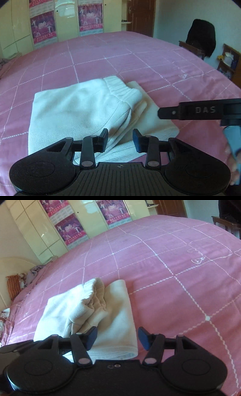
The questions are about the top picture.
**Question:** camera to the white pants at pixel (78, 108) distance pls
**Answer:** The distance between the lens and the white pants at pixel (78, 108) is 25.1 centimeters.

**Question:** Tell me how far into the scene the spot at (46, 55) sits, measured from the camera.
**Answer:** Along the camera's viewing axis, the spot at (46, 55) is 65.2 centimeters out.

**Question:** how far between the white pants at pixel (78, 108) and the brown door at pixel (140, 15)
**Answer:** The distance separating the white pants at pixel (78, 108) and the brown door at pixel (140, 15) is roughly 284.6 centimeters.

